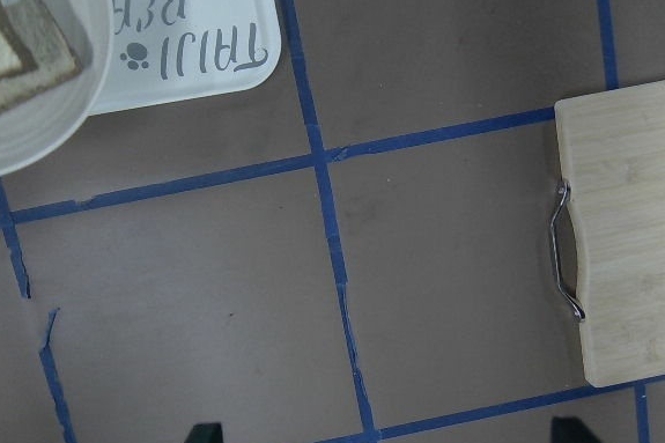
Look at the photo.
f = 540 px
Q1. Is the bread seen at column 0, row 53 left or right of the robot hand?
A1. Left.

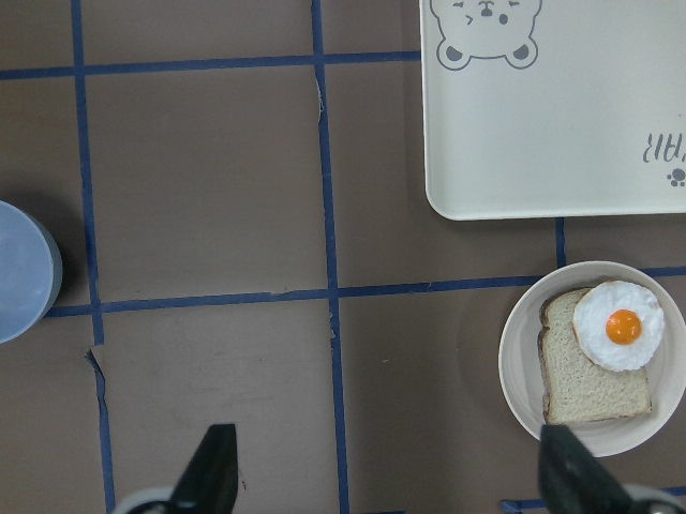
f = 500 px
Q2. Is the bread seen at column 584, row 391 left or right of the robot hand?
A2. Right.

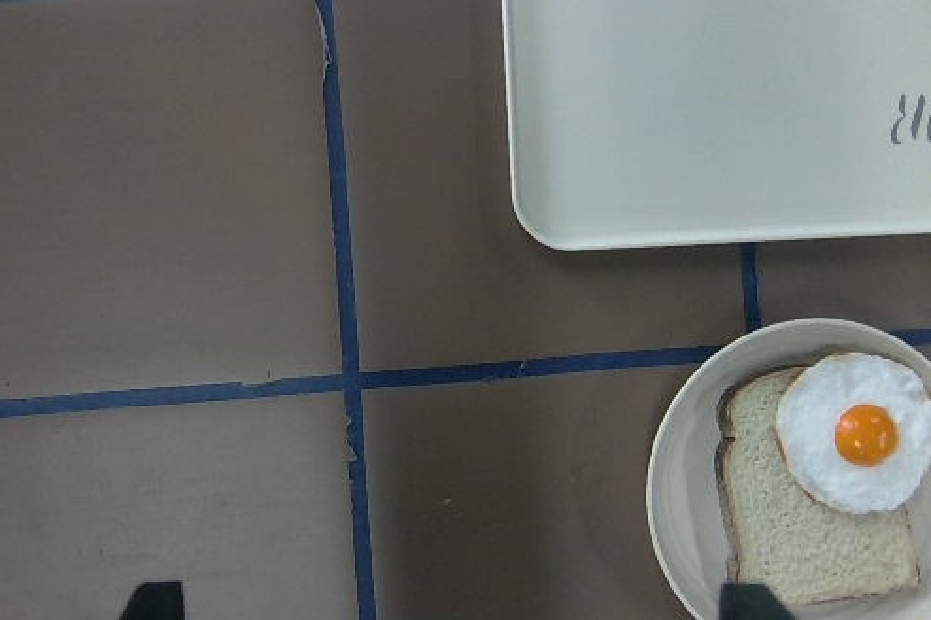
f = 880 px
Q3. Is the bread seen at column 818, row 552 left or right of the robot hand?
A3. Right.

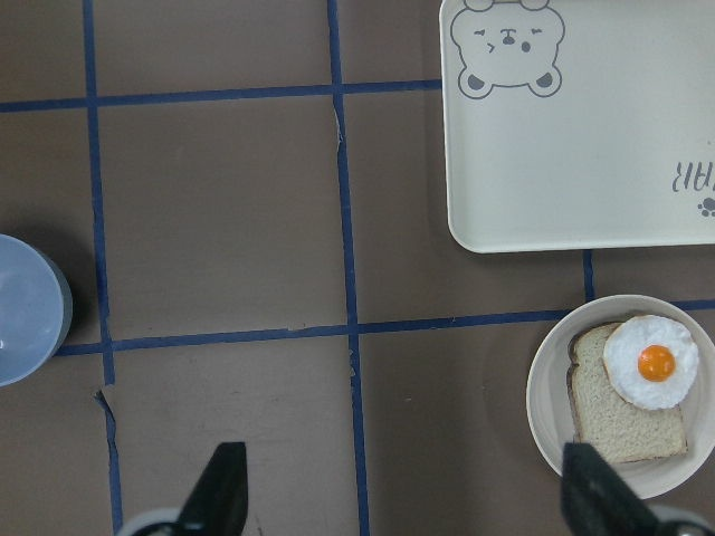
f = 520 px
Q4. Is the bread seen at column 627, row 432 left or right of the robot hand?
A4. Right.

